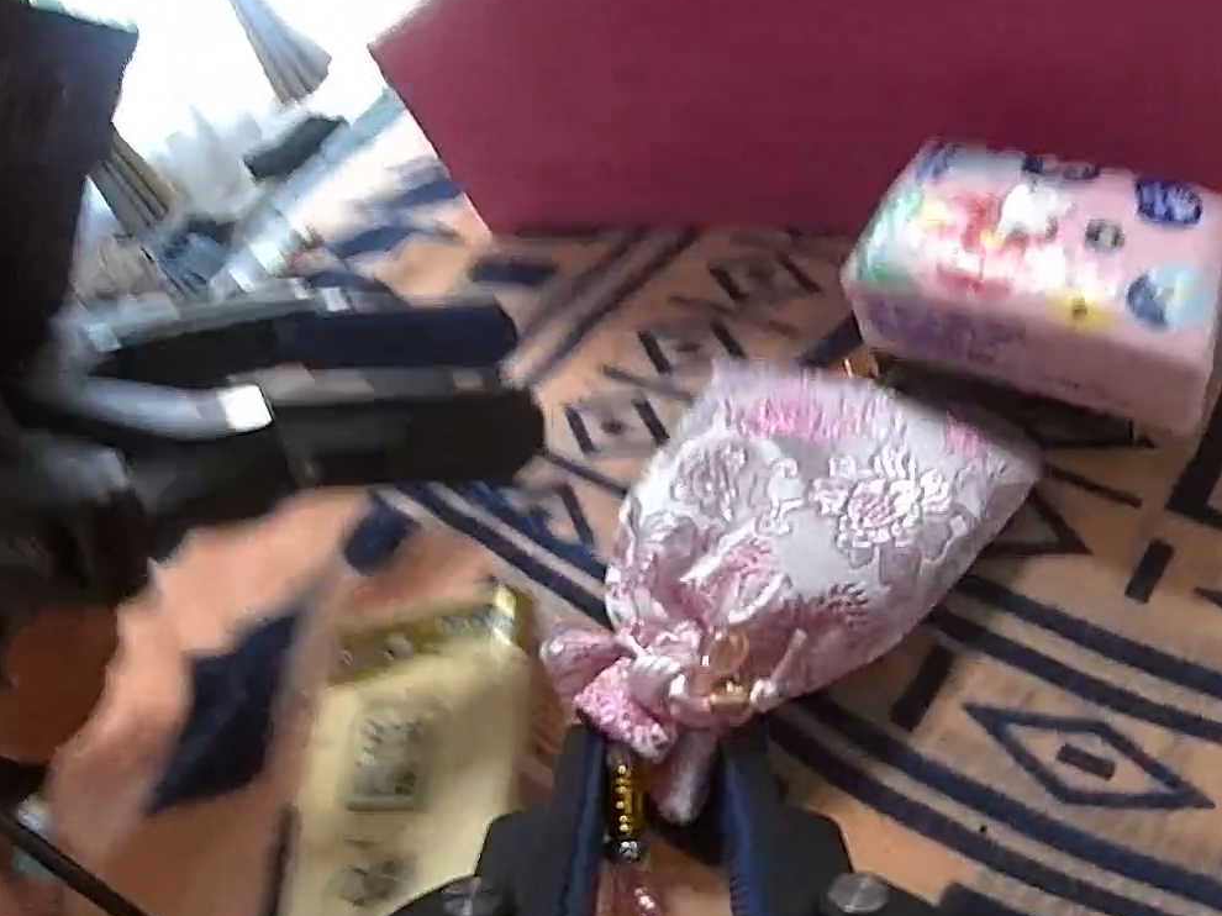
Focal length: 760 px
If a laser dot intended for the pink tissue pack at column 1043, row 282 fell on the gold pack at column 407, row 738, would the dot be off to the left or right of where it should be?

left

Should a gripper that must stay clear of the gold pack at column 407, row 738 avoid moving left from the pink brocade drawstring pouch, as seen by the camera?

yes

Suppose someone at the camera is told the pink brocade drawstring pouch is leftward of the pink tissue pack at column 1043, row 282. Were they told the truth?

yes

